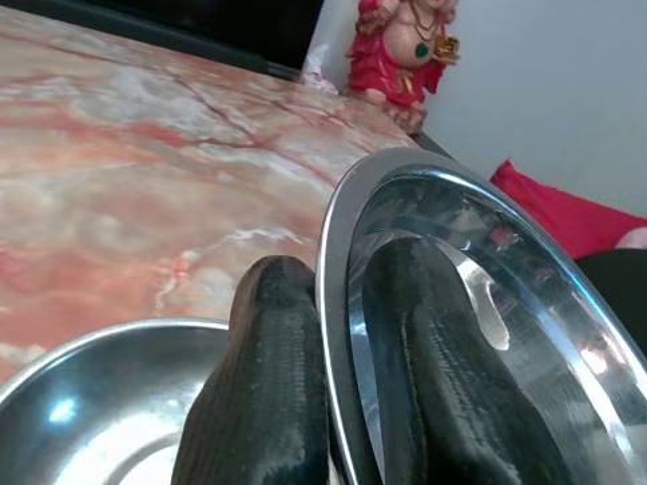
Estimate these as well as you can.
> Find the real distance, not the image one, between the spot at pixel column 357, row 170 and the spot at pixel column 313, row 416.
Options: 554mm | 139mm | 70mm | 278mm
70mm
> How far back from the spot at pixel column 357, row 170 is the spot at pixel column 325, row 100 along the optical axis?
Options: 744mm | 1133mm
744mm
> Can you tell how far the spot at pixel column 165, row 78 is from the camera?
Options: 682mm | 412mm
682mm
